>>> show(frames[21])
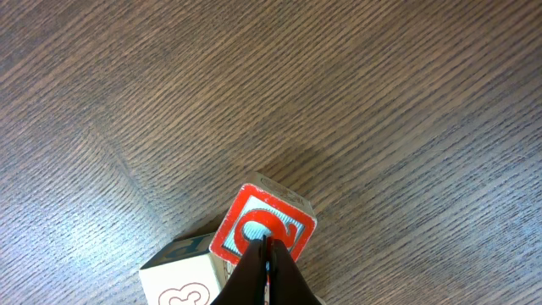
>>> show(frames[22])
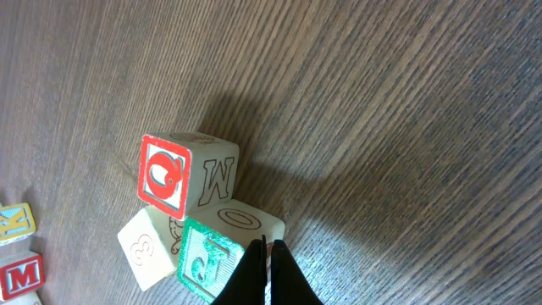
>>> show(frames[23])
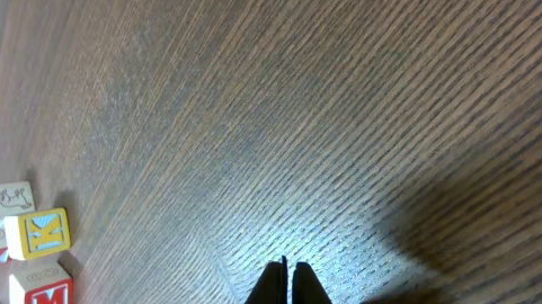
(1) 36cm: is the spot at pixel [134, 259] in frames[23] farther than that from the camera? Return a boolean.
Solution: false
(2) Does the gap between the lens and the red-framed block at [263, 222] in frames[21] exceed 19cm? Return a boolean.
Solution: false
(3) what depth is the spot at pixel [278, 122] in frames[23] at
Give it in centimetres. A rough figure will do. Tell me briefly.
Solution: Close to 13cm.
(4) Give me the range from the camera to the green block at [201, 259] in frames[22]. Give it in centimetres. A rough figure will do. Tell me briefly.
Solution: Somewhere near 10cm.
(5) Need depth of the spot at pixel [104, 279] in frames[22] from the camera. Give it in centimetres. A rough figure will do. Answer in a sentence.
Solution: That's 20cm.
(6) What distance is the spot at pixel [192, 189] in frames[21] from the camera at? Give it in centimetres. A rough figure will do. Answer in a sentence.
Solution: It's about 13cm away.
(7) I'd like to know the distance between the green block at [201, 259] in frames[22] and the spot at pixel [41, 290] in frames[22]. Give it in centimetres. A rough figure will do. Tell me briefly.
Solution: Straight line: 27cm.
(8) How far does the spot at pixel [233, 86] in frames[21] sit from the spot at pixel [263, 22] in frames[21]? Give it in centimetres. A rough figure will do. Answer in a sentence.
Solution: My estimate is 3cm.
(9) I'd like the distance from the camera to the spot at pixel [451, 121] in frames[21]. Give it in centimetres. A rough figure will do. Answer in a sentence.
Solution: The spot at pixel [451, 121] in frames[21] sits about 12cm away.
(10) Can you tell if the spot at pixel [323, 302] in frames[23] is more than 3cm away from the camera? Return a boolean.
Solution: true
